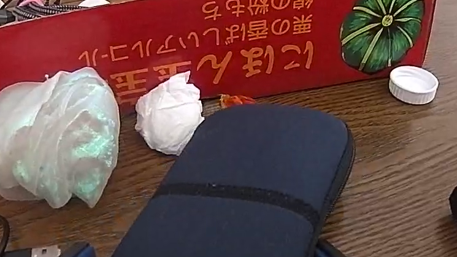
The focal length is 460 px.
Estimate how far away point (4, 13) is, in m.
0.28
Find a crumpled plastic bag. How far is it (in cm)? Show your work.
Pixel: (50, 144)
Edge pixels: (42, 80), (46, 202)
Size in pixels = √((46 − 42)² + (202 − 80)²) = 122 px
True size ≈ 5.0 cm
Depth = focal length × true size / size in pixels = 460 × 5.0 / 122 = 18.9 cm
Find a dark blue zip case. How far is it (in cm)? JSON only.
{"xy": [231, 218], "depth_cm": 14.5}
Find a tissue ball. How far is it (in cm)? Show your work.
Pixel: (170, 116)
Edge pixels: (142, 137), (199, 98)
Size in pixels = √((199 − 142)² + (137 − 98)²) = 69 px
True size ≈ 3.4 cm
Depth = focal length × true size / size in pixels = 460 × 3.4 / 69 = 22.7 cm
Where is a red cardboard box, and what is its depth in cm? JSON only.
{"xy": [145, 52], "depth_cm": 22.5}
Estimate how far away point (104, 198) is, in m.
0.21
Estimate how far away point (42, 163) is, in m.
0.17
